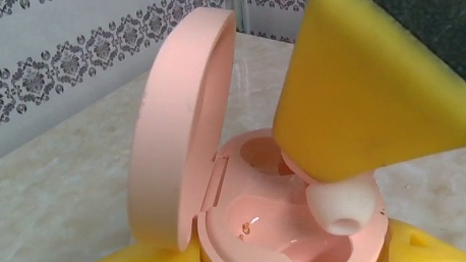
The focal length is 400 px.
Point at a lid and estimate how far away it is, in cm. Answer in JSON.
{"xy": [180, 127], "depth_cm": 5.7}
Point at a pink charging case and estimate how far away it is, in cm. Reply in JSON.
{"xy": [277, 260], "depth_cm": 6.9}
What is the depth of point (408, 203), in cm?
44.7
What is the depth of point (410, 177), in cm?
48.2
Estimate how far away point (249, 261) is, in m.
0.07
